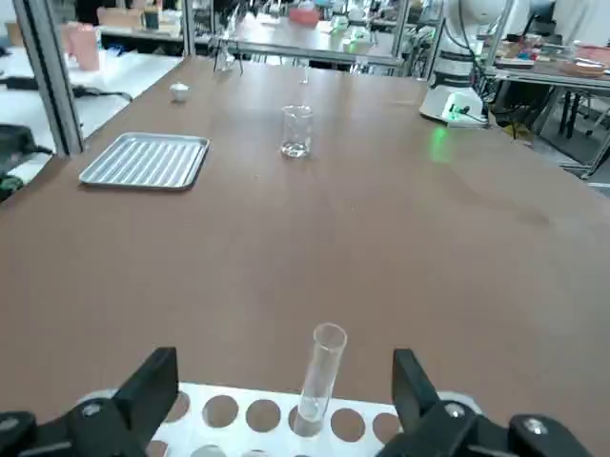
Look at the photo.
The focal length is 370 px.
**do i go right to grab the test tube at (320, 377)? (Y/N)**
Y

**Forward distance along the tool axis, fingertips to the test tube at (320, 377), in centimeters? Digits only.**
4.9

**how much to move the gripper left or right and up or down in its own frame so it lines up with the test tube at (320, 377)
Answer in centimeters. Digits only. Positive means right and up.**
[1.5, -3.7]

